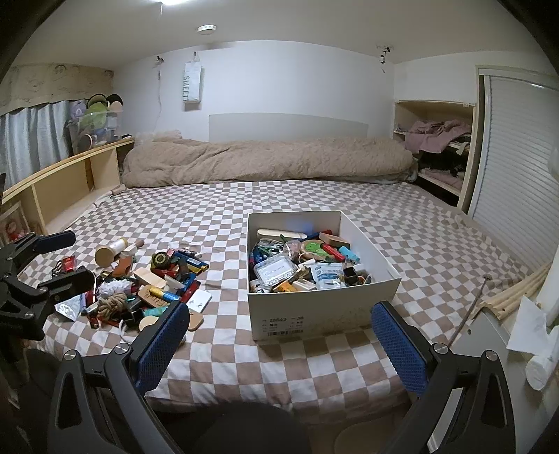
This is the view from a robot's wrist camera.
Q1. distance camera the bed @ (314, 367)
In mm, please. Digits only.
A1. 297

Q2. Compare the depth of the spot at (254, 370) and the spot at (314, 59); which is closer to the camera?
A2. spot at (254, 370)

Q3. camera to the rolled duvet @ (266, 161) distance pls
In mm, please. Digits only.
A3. 1174

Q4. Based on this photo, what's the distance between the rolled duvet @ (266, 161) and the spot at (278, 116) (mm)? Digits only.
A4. 426

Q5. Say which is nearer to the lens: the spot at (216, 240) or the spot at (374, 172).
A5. spot at (216, 240)

